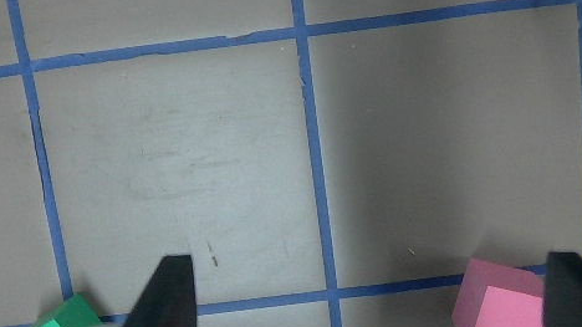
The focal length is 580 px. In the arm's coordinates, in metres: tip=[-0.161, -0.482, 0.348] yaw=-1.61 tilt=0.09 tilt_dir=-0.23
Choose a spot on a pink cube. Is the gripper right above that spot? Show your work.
Pink cube: pixel (498, 308)
Spot straight below the gripper: (343, 121)
Offset right in the image ≈ 0.121 m
Offset up in the image ≈ -0.147 m
Image right, in the arm's axes = (cos(yaw), sin(yaw)) = (cos(-1.61), sin(-1.61)) = (-0.039, -0.999)
Image up, in the arm's axes = (-sin(yaw), cos(yaw)) = (0.999, -0.039)
Move = offset right * image right + offset up * image up = 0.121 * (-0.039, -0.999) + (-0.147) * (0.999, -0.039) = (-0.152, -0.115) m
Target = tip + move = (-0.161, -0.482) + (-0.152, -0.115) = (-0.313, -0.597) m
Distance to move = sqrt((-0.152)^2 + (-0.115)^2) = 0.191 m
Lined up (within 0.02 m)? 0.191 >= 0.02, so no
